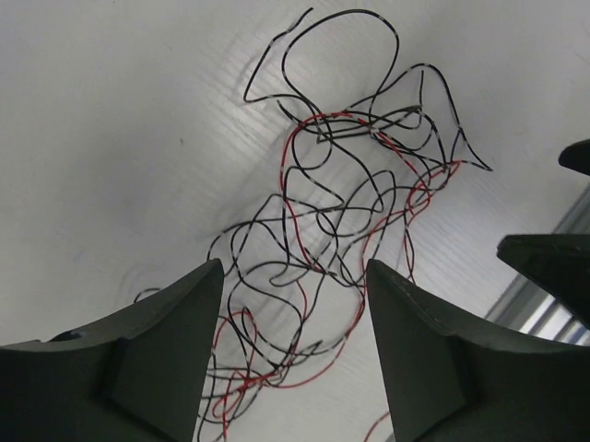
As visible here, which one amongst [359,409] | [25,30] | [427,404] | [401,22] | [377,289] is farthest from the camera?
[359,409]

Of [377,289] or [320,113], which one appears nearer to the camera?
[377,289]

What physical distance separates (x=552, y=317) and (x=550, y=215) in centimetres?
9.2

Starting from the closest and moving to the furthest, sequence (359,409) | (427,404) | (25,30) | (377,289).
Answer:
(427,404), (377,289), (25,30), (359,409)

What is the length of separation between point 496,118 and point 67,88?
0.849ft

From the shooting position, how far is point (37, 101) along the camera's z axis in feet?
0.581

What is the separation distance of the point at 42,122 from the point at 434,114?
0.223 meters

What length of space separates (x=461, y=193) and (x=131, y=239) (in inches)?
8.52

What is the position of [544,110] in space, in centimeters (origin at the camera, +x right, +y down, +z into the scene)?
(17.5, -8.2, 25.3)

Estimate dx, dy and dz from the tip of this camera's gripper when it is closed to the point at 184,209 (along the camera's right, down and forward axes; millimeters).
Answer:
(-63, -27, 58)

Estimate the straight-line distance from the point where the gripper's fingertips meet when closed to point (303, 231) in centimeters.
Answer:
8.1

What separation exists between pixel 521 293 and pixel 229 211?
244mm

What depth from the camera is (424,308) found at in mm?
93

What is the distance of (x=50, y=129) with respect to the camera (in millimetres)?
181

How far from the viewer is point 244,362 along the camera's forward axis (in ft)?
0.791

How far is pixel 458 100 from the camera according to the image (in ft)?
0.766

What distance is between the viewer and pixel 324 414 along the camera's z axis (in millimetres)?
270

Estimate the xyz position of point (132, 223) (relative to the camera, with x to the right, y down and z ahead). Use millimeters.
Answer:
(-93, -2, 202)

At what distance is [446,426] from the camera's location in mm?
73

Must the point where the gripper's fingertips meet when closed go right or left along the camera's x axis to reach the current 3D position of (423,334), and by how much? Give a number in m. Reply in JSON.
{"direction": "right", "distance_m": 0.031}

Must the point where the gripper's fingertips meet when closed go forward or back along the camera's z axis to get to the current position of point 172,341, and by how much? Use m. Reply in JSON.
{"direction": "back", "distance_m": 0.056}

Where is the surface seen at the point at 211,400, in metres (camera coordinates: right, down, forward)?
(-0.058, 0.117, 0.242)

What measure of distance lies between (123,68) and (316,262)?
0.155 m

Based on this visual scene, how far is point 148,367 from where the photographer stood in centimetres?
7.9

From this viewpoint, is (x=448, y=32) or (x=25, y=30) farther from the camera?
(x=448, y=32)

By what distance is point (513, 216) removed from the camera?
0.269 metres
